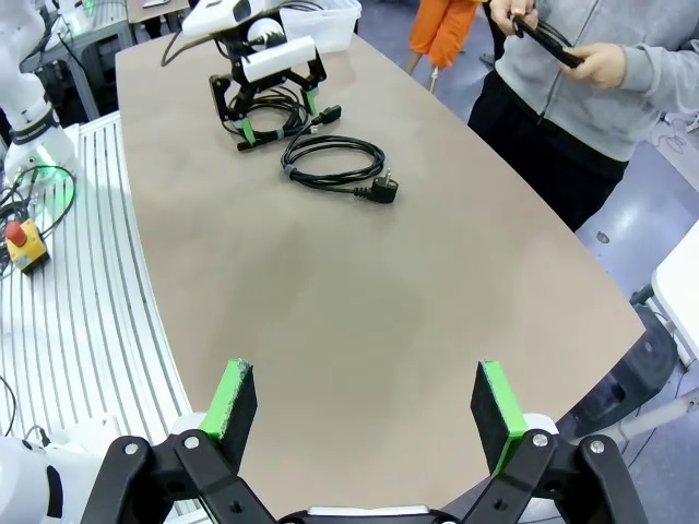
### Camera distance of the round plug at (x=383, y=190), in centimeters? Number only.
54.4

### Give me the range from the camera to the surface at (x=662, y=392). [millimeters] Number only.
1281

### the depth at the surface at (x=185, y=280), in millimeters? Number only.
475

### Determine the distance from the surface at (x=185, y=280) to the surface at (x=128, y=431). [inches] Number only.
10.3

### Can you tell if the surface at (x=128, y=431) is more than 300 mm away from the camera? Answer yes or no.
yes

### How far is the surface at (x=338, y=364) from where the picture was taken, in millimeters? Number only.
434

